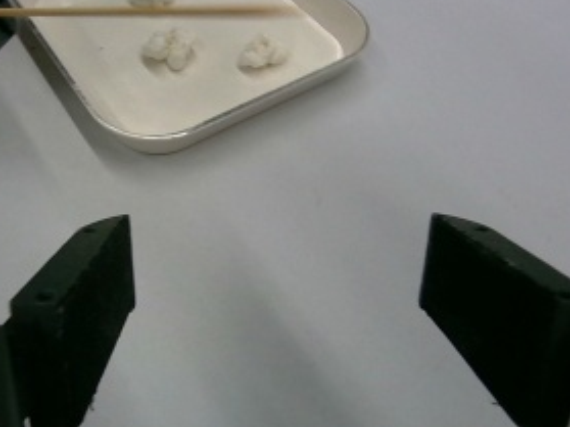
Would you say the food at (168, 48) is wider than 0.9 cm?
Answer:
Yep.
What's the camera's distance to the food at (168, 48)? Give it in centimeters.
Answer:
~21.7 cm.
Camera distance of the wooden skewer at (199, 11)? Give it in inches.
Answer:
~9.8 in.
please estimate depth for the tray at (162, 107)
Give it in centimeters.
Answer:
~20.8 cm.
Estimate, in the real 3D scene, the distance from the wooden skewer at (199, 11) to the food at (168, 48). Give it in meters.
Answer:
~0.046 m.
